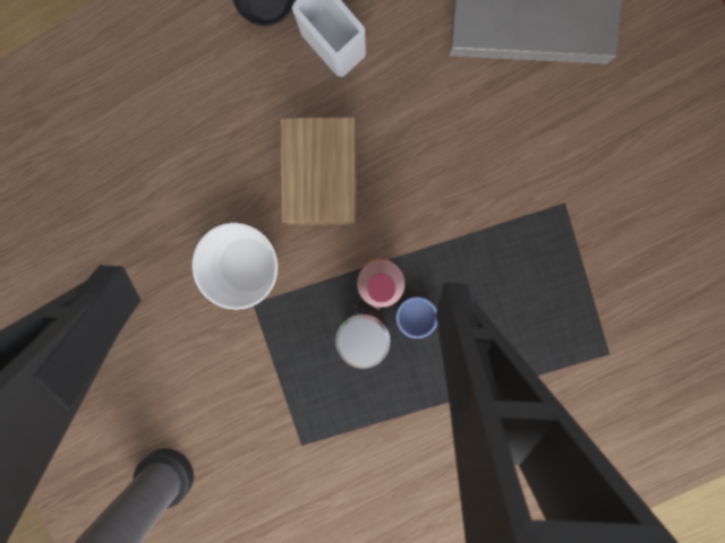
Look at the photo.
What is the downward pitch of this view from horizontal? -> Approximately 86 degrees
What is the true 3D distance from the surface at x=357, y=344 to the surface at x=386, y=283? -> Approximately 0.102 m
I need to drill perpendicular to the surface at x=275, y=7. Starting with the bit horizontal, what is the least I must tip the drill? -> Approximately 90 degrees
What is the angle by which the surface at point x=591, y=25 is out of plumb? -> Approximately 90 degrees
